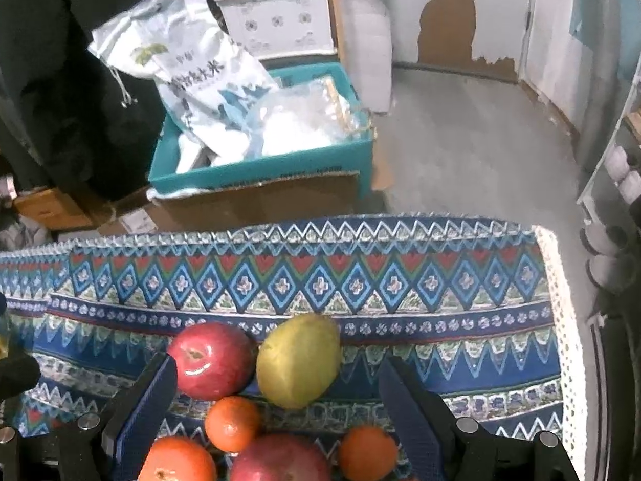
To shift a zoomed-in viewing window from the yellow fruit at (298, 358) over to the orange fruit at (179, 474), would the window move left or right?
left
If you're looking at the orange fruit at (179, 474) in the image and want to look at the yellow fruit at (298, 358) next, which way do you shift your gaze, left or right?
right
